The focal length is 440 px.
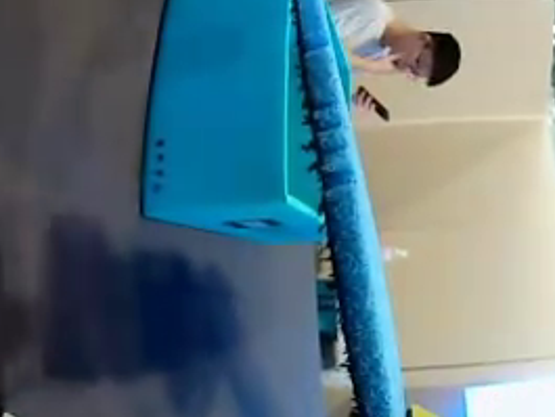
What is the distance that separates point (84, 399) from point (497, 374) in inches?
88.75

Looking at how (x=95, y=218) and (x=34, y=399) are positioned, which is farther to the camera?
(x=95, y=218)

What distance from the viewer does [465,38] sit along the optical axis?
225.2 centimetres

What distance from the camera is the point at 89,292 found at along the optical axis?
31.6 cm

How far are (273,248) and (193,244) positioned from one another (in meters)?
0.271

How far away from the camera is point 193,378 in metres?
0.449

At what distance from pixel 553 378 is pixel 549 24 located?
195.1 centimetres

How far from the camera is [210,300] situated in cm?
51.3

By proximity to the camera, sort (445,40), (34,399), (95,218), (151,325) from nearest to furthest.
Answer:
(34,399)
(95,218)
(151,325)
(445,40)

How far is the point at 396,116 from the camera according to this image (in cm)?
274.8

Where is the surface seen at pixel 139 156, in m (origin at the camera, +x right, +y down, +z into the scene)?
(-0.130, -0.048, 0.396)

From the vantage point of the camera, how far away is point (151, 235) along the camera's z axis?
409mm

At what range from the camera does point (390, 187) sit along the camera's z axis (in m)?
2.567

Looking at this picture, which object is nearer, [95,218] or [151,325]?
[95,218]

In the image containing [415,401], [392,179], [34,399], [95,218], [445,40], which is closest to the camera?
[34,399]

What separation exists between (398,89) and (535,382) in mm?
1869

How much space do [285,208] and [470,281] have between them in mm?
2154

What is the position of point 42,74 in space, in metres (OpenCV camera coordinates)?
(-0.173, -0.094, 0.276)

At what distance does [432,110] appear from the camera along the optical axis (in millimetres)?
2638

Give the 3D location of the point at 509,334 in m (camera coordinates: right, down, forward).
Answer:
(1.212, 0.673, 2.048)

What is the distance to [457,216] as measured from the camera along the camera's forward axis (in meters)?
2.379

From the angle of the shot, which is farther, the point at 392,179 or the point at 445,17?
the point at 392,179

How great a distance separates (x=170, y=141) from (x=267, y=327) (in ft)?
1.270
